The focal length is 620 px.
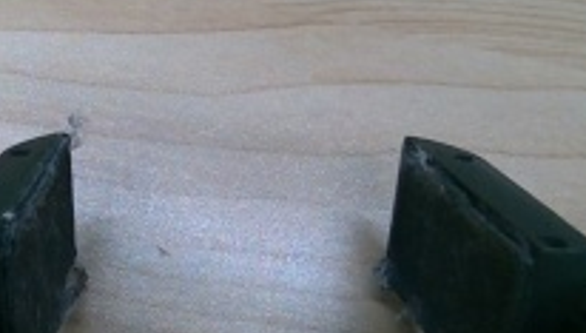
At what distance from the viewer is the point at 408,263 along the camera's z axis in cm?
9.7

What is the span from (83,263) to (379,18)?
0.081m

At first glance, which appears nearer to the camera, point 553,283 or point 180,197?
point 553,283

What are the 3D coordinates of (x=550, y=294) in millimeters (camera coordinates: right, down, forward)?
(27, 14, 71)

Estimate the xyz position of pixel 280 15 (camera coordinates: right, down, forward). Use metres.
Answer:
(-0.003, -0.033, 0.135)

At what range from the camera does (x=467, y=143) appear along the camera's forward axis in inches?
4.95

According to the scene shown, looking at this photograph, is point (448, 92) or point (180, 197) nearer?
point (180, 197)

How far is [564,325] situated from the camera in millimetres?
73

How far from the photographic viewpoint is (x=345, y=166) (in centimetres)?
11.9

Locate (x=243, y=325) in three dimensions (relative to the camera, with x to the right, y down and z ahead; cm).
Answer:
(-0.8, 2.6, 10.1)

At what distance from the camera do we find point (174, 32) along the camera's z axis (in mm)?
128

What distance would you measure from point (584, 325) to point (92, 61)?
0.095m

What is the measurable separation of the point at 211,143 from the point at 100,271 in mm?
32

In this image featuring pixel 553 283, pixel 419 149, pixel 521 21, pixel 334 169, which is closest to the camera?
pixel 553 283

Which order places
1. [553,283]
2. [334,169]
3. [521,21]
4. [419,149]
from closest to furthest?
[553,283]
[419,149]
[334,169]
[521,21]

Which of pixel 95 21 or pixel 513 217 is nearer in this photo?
pixel 513 217

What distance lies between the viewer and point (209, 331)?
0.326 feet

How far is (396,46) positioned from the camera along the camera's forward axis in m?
0.135

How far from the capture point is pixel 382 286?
0.355 ft

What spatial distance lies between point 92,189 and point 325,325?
0.154 feet

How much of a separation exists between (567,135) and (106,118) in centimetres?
8.9

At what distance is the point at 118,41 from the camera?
12.5 centimetres

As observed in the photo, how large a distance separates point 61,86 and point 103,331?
0.050m
